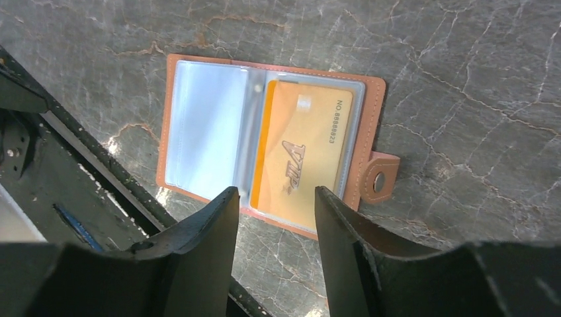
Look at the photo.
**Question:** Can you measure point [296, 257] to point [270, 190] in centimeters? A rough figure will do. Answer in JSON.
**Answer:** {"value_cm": 5}

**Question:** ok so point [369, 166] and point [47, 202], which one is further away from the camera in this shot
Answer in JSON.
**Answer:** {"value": "point [47, 202]"}

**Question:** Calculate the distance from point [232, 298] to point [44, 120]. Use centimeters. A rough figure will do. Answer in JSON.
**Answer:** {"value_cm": 28}

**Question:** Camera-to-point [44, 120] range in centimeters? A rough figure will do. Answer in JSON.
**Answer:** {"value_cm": 31}

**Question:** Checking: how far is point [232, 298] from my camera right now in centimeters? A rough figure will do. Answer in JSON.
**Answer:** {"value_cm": 23}

